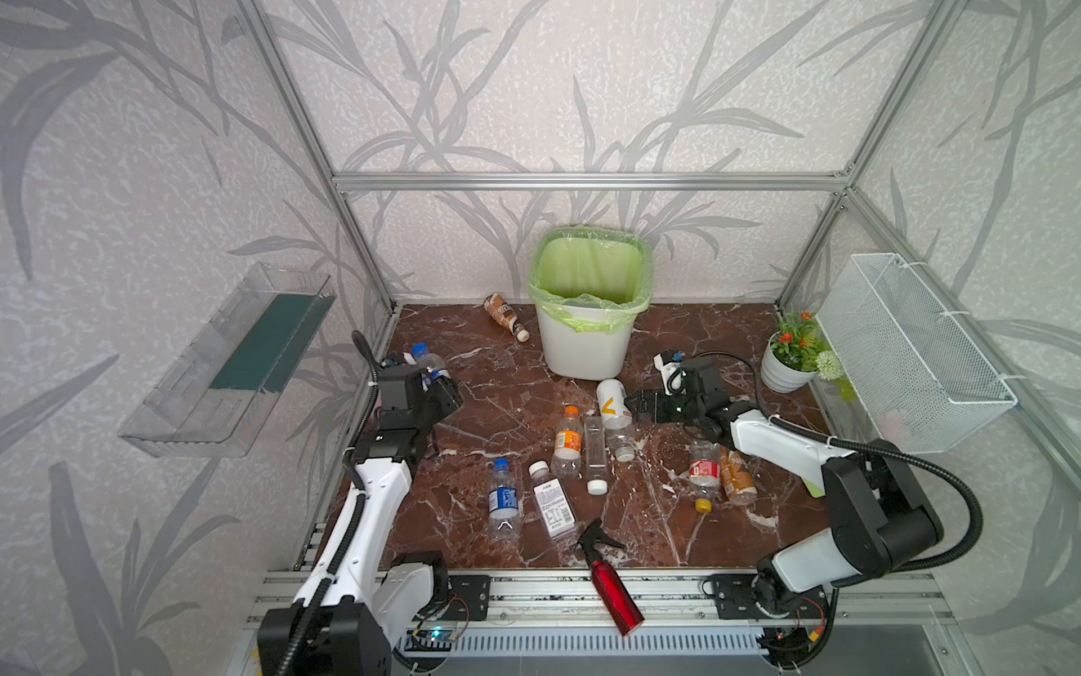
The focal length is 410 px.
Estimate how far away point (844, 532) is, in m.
0.473
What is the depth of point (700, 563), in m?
0.799
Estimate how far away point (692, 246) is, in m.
1.149
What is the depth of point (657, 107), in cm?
87.5
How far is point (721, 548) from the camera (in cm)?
81.3
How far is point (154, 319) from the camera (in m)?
0.576
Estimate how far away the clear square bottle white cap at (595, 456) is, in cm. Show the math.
Edges: (593, 415), (597, 497)
Physical size ≈ 17.6 cm
Size in the image = √((597 - 593)² + (497 - 415)²) = 82 px
Distance from the camera = focal length · physical size / size in the image = 410 · 17.6 / 82 = 88.0 cm
